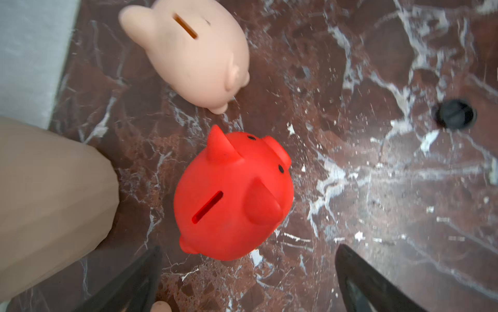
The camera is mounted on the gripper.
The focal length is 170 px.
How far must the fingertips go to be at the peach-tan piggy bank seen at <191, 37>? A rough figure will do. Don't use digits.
seventeen centimetres

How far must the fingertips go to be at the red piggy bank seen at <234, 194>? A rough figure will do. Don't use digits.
four centimetres

